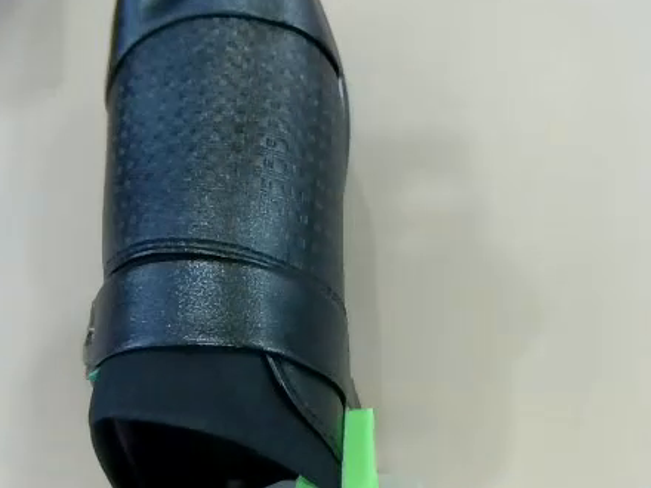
* **front-most of the surface at (227, 195), the surface at (391, 139):** the surface at (227, 195)
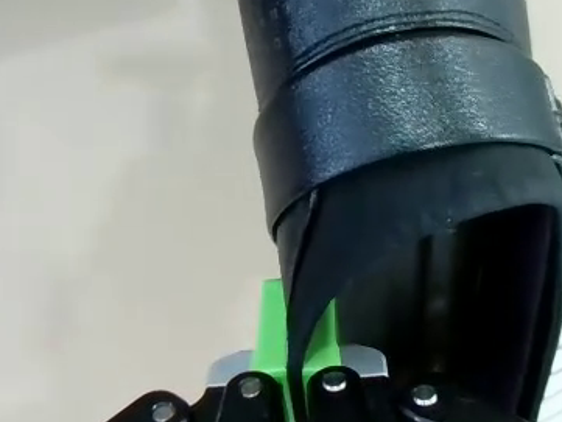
* **front-most of the surface at (333, 357), the surface at (101, 226):** the surface at (333, 357)
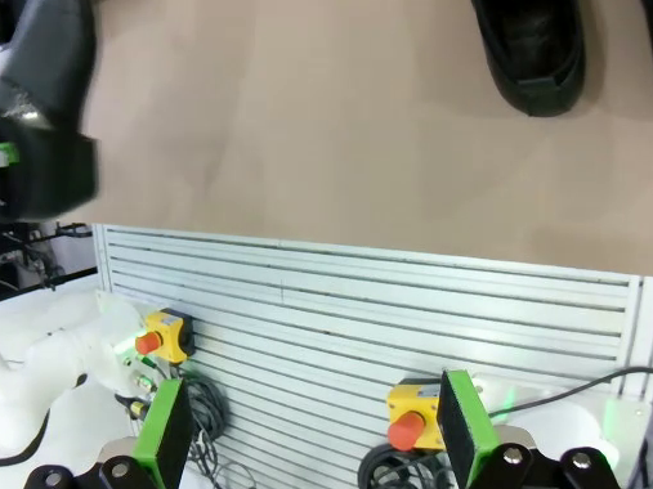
* **front-most of the surface at (291, 49), the surface at (254, 243):** the surface at (291, 49)
